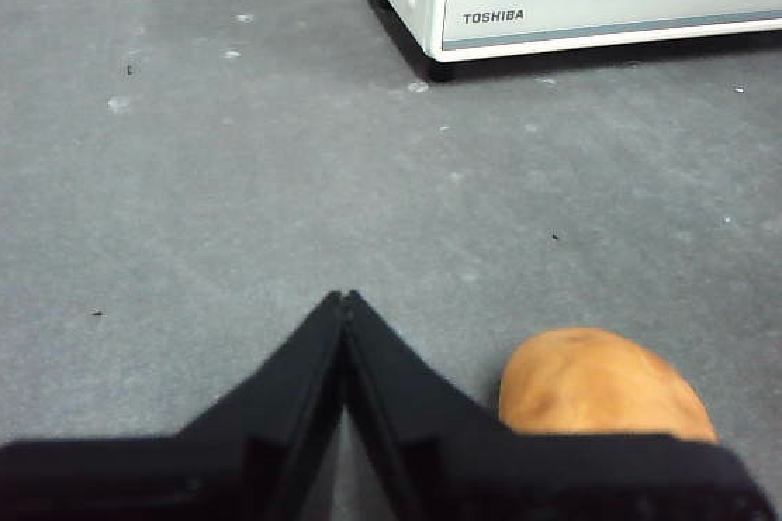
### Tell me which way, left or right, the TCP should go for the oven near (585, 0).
Right

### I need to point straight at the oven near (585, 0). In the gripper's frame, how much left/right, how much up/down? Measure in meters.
0.158 m to the right, 0.036 m up

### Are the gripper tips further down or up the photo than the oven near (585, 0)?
Down

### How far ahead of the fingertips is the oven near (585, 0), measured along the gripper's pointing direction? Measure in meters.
0.330 m

